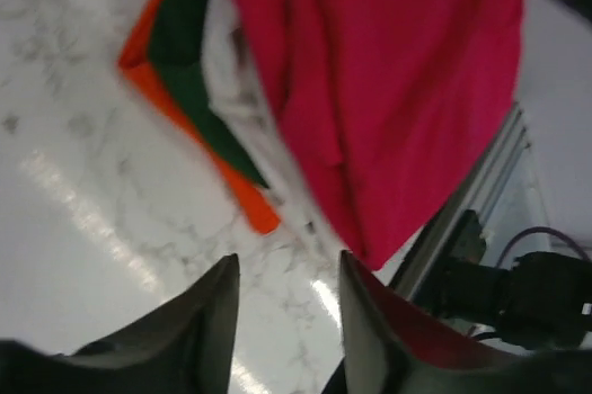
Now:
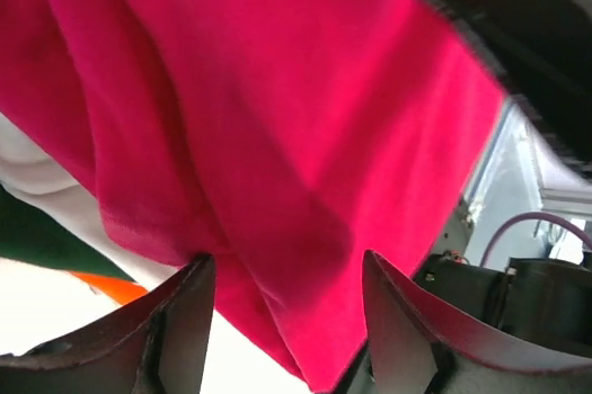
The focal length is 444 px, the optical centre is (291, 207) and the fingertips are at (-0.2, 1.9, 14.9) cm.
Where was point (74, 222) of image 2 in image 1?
[246, 134]
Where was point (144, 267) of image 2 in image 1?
[281, 174]
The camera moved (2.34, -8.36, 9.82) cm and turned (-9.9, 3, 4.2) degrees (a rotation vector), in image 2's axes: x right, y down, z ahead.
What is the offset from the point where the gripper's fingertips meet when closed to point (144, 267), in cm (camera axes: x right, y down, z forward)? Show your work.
Same point in image 1: (281, 174)
Lens distortion: small
Corrected for the turn = (281, 174) rotated by (9.9, -3, -4.2) degrees = (252, 97)
Disparity in y = 97 − 267 = -170 px
Pixels from centre = 97 − 207 = -110 px
Depth = (focal length × move down − pixels from centre × move ahead) ÷ disparity = (444 × (-8.36) − (-110) × 9.82) ÷ (-170) = (-3711.84 − (-1080.2)) ÷ (-170) = -2631.64 ÷ (-170) = 15.5 cm
Right of the camera = (x − centre x) × depth ÷ focal length = (144 − 291) × 15.5 ÷ 444 = -5.1 cm
Down from the camera = (y − centre y) × depth ÷ focal length = (267 − 207) × 15.5 ÷ 444 = 2.1 cm
Offset = (right, down, depth) − fingertips = (-5.1, 2.1, 15.5) − (-0.2, 1.9, 14.9) = (-4.9, 0.2, 0.6) cm
Between the fingers? maybe
